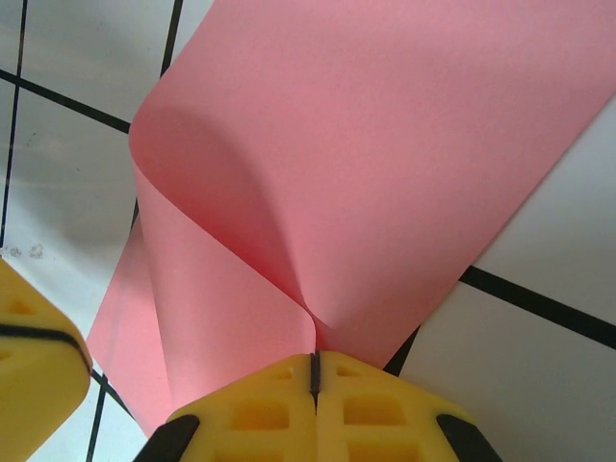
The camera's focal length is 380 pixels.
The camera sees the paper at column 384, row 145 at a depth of 8.4 centimeters.
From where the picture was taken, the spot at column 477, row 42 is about 7.5 centimeters away.
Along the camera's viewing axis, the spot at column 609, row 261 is 6.6 centimeters out.
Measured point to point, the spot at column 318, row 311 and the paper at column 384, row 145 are 4.1 centimeters apart.
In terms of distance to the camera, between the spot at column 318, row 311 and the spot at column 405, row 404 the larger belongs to the spot at column 318, row 311.
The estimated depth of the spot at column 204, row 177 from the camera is 10.4 centimeters.
